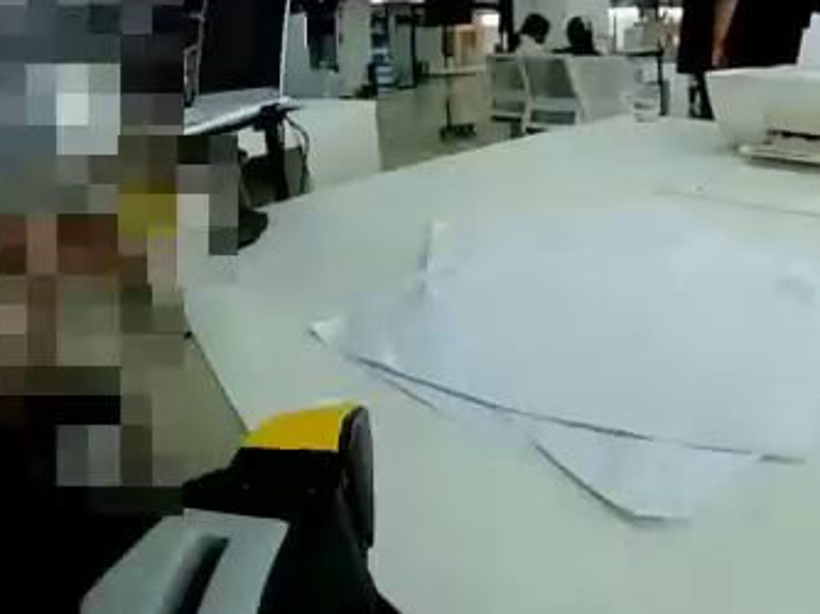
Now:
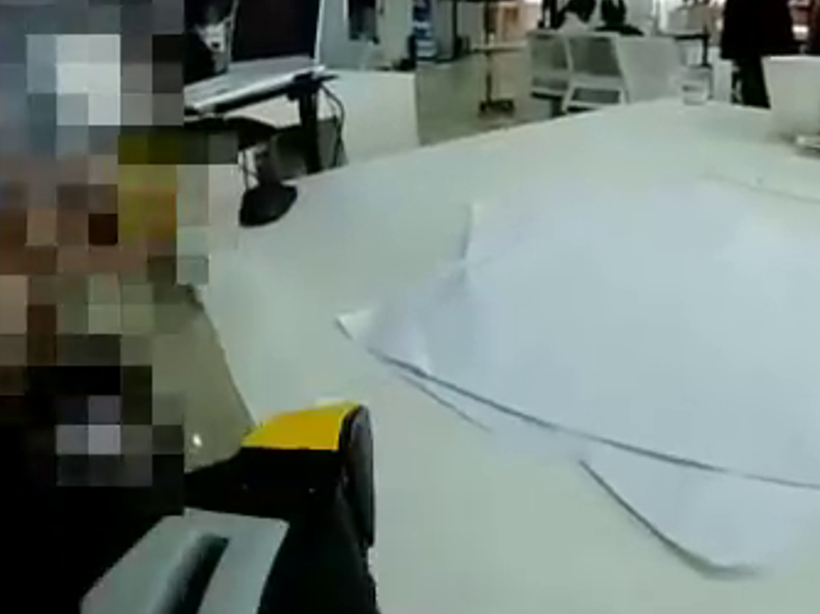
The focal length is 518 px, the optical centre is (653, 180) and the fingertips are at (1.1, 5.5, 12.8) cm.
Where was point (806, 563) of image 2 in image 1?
[730, 517]
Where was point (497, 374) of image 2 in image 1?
[459, 370]
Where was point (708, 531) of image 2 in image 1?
[639, 492]
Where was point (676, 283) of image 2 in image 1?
[621, 285]
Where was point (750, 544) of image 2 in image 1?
[679, 504]
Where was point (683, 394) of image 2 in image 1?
[623, 379]
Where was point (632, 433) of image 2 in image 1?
[575, 412]
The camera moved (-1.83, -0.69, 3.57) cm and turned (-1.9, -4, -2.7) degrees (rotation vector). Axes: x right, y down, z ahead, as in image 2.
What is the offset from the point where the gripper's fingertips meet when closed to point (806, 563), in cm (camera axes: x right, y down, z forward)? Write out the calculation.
Same point in image 1: (730, 517)
Lens distortion: too large to triangulate
Depth ≈ 15.5 cm
Right of the camera ≈ 6.0 cm
Down from the camera ≈ 15.0 cm
Offset = (right, down, depth) - fingertips = (6.0, 15.0, 15.5) - (1.1, 5.5, 12.8) = (4.9, 9.5, 2.7) cm
Is that point where the fingertips would close? no
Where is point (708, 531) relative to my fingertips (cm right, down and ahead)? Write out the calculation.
Same point in image 1: (639, 492)
Lens distortion: too large to triangulate
Depth ≈ 17.5 cm
Right of the camera ≈ 2.2 cm
Down from the camera ≈ 14.3 cm
Offset = (right, down, depth) - fingertips = (2.2, 14.3, 17.5) - (1.1, 5.5, 12.8) = (1.1, 8.8, 4.7) cm
Is that point where the fingertips would close? no
